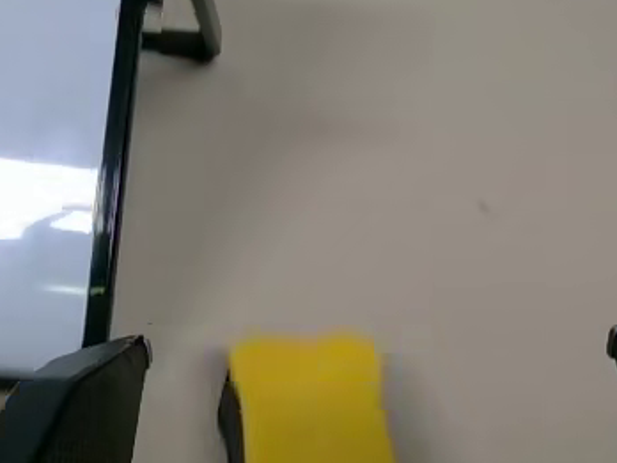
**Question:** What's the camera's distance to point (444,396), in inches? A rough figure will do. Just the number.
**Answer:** 7

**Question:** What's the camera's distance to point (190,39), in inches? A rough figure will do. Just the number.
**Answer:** 10

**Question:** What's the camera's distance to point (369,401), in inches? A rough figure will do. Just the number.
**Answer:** 7

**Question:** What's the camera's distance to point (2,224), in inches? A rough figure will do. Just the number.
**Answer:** 6

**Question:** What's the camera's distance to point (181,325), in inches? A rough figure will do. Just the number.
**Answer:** 7

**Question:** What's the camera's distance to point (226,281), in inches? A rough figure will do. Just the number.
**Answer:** 8

